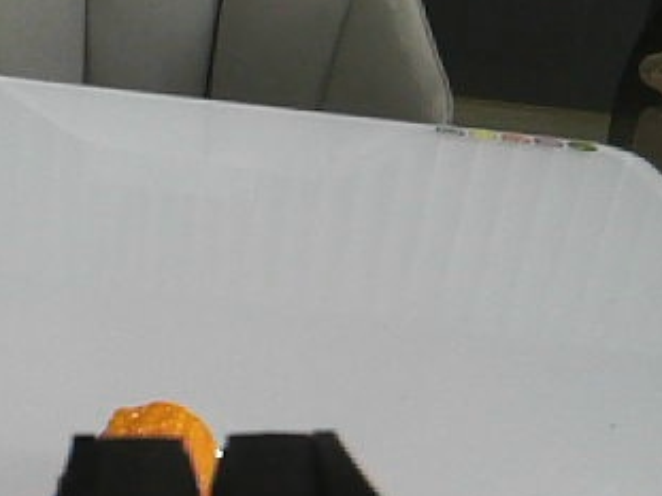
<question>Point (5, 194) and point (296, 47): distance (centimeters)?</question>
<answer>Just about 47.4cm.</answer>
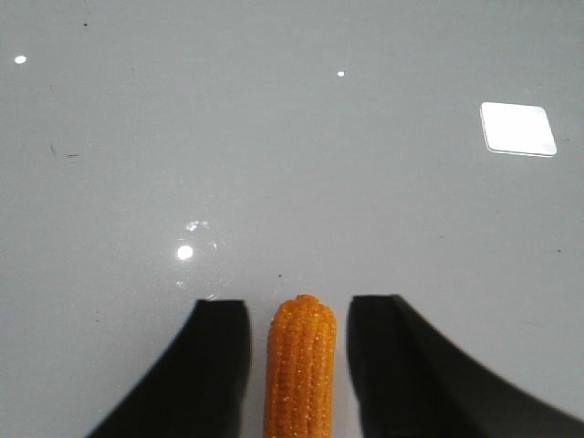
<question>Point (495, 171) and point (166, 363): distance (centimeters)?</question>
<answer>Just about 41.9cm.</answer>
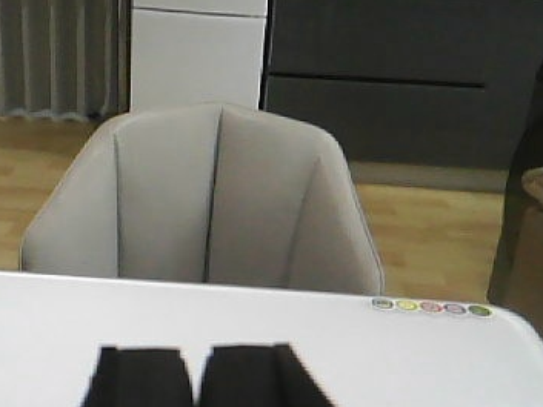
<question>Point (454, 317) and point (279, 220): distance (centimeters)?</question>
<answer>Just about 27.4cm.</answer>
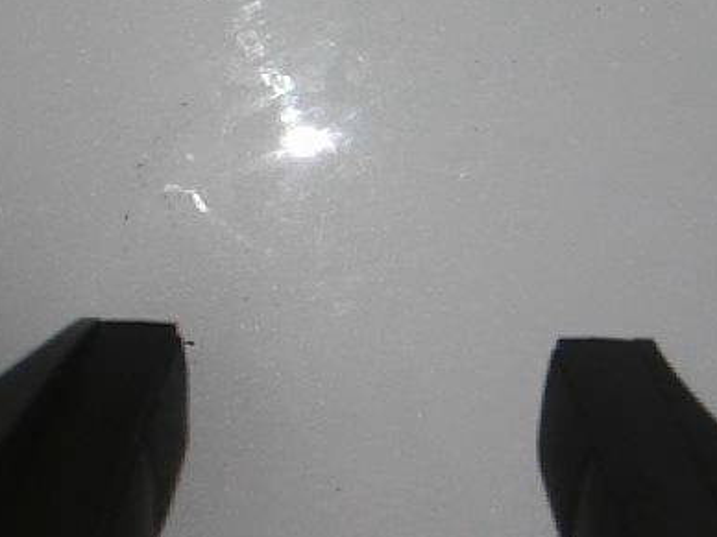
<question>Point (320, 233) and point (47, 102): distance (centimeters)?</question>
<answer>Just about 11.6cm.</answer>
